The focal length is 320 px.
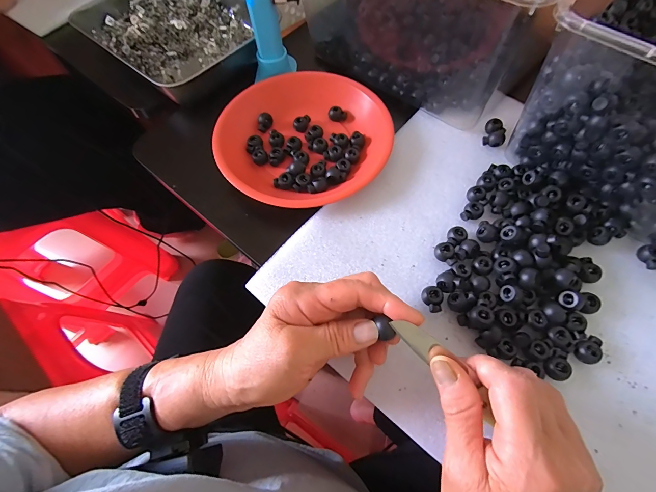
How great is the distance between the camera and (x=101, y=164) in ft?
2.395

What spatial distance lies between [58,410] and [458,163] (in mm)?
433

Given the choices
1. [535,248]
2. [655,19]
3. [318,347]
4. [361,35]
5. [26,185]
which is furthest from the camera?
[26,185]

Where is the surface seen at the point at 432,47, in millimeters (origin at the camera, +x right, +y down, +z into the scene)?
(124, -237, 377)

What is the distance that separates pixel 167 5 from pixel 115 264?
711mm

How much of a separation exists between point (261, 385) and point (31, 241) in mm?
801

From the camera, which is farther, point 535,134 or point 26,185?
point 26,185

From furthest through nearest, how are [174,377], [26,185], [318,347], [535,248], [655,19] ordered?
[26,185], [655,19], [535,248], [174,377], [318,347]

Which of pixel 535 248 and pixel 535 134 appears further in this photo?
pixel 535 134

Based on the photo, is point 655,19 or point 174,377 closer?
point 174,377

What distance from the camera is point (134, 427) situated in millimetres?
235

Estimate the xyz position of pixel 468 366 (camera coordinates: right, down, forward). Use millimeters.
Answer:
(94, 81, 211)

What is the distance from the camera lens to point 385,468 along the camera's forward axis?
0.435m

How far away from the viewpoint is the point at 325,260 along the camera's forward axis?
298 mm

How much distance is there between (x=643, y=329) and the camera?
263 mm

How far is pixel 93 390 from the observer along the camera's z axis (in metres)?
0.258

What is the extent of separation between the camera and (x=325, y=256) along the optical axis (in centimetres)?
29.9

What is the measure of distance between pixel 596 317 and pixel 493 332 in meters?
0.097

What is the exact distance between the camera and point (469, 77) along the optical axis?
1.217 feet

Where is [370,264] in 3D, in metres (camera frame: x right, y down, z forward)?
(0.039, 0.017, 0.296)

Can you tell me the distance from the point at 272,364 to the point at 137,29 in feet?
1.701

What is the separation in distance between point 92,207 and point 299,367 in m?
0.773

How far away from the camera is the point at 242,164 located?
0.353m
